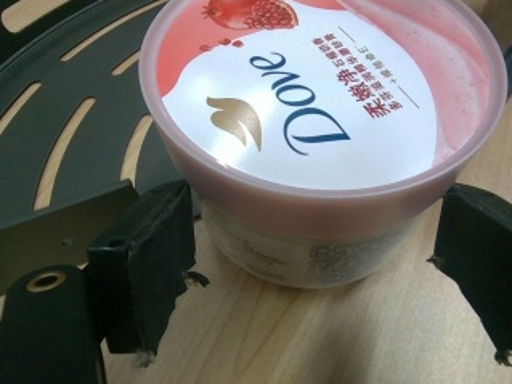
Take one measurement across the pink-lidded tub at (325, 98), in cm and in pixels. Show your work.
True size ≈ 6.6 cm
Edges: (166, 142), (482, 142)
Size in the image = 482 − 166 = 316 px
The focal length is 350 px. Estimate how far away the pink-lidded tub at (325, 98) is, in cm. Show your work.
Depth = focal length × true size ÷ size in the image = 350 × 6.6 ÷ 316 = 7.3 cm
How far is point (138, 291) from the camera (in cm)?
6.6
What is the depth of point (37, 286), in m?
0.06
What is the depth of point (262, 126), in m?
0.07
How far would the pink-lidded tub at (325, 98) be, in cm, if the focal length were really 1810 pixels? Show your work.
Depth = focal length × true size ÷ size in the image = 1810 × 6.6 ÷ 316 = 37.8 cm
